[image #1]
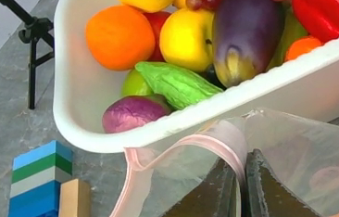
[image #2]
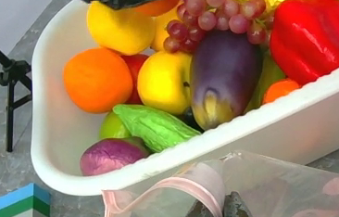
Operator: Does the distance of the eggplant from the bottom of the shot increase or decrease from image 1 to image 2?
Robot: decrease
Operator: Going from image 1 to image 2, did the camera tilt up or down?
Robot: up
